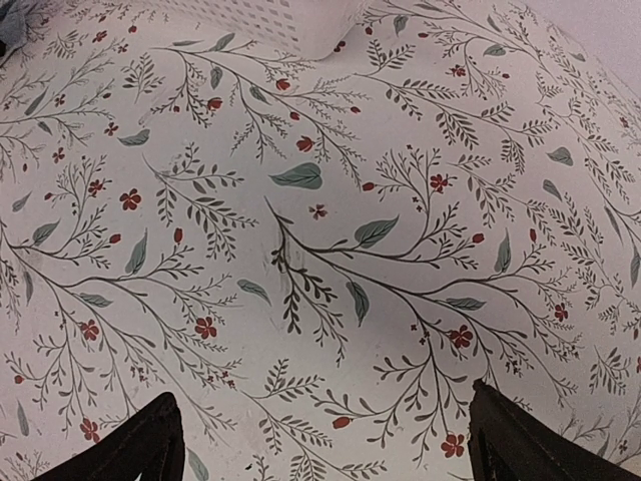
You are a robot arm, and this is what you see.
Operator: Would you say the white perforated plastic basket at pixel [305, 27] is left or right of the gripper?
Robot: left
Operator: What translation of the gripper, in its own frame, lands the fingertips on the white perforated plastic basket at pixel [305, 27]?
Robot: 0.4in left, 5.0in up, 6.6in forward
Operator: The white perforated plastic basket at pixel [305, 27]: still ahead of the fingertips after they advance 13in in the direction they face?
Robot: no
